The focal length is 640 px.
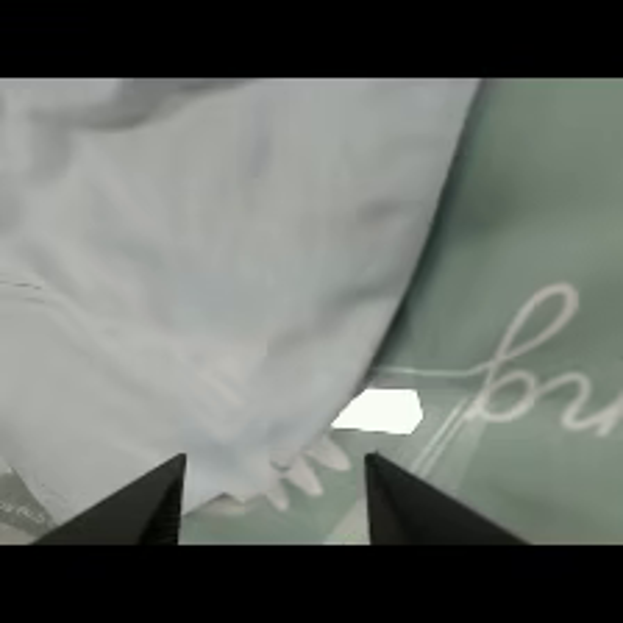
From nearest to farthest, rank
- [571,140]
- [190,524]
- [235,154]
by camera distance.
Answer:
[571,140] → [235,154] → [190,524]

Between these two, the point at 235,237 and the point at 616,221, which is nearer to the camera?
the point at 616,221

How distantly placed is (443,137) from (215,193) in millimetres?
72

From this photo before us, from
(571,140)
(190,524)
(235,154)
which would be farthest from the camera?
(190,524)

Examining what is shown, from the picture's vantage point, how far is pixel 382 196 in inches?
6.01

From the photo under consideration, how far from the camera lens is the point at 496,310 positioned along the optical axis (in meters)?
0.151

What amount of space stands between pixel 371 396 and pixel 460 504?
47 millimetres

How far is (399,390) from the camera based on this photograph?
18.3 centimetres

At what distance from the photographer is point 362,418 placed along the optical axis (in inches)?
7.77

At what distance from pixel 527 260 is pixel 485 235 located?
0.011 m

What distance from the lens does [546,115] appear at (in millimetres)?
125

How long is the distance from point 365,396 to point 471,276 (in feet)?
0.179

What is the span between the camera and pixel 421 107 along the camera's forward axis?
138mm

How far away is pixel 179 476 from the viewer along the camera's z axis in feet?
0.592

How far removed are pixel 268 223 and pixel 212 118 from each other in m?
0.032

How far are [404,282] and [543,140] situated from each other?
50mm

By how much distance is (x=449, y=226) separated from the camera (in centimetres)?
14.9

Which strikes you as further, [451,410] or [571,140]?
[451,410]

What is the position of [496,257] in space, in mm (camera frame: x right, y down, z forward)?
(52, -20, 146)

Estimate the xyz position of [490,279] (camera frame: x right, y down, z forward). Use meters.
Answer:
(0.051, -0.016, 0.149)

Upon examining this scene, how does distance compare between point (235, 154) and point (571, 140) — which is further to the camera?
point (235, 154)

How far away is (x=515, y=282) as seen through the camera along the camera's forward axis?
145mm

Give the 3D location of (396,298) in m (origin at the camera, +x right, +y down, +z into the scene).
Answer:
(0.033, -0.012, 0.168)
